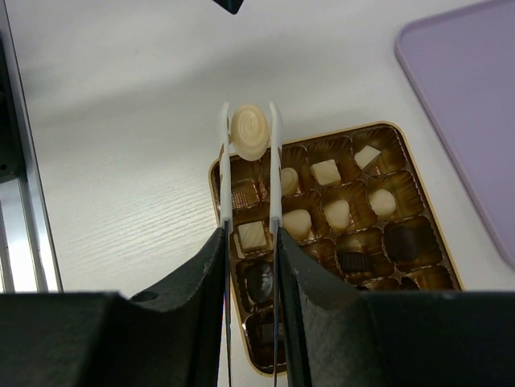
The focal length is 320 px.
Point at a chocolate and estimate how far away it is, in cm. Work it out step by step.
Location: (399, 239)
Endpoints: (396, 226), (404, 261)
Apparent size = sqrt((404 - 396)**2 + (261 - 226)**2) = 36 px
Actual size ~ 3.0 cm
Depth = focal length * actual size / apparent size = 320 * 3.0 / 36 = 26.7 cm
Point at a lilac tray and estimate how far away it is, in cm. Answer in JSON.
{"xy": [456, 54], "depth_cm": 36.9}
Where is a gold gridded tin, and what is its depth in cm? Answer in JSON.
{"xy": [392, 172], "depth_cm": 28.6}
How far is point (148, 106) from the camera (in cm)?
34.9
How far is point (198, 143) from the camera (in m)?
0.338
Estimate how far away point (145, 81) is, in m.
0.357
